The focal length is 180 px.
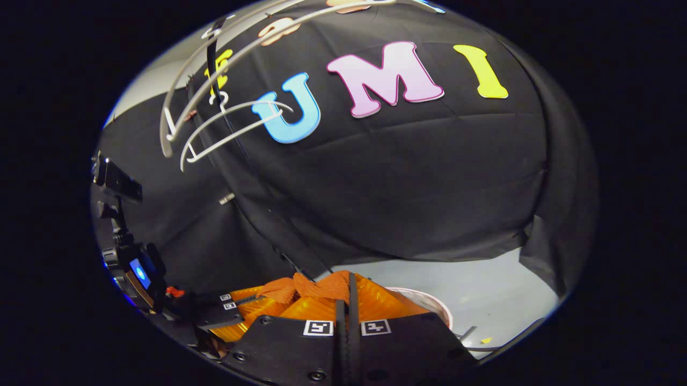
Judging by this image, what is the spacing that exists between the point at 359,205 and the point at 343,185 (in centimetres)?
12.2

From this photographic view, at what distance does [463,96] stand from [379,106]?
30.3 cm

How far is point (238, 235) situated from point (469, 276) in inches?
57.98

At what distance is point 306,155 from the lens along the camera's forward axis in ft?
2.169

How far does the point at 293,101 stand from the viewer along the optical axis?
1.781ft

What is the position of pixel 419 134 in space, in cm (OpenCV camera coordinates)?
(24.7, -23.8, 50.1)

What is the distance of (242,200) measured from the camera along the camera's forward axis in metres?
0.865

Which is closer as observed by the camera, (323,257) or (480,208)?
(480,208)

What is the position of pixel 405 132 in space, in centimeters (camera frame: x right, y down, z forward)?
(19.9, -24.5, 51.3)

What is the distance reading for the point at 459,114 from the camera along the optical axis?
41.4 cm

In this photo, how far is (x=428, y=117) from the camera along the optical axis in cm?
45.7

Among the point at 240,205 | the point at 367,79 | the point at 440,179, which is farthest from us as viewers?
the point at 240,205

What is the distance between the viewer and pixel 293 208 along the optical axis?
85.4 cm

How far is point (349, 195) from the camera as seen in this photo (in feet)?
2.361

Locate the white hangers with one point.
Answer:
[225,128]

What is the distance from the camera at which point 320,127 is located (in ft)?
1.902

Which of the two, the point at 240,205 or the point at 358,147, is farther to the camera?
the point at 240,205

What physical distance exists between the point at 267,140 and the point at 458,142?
0.753 meters
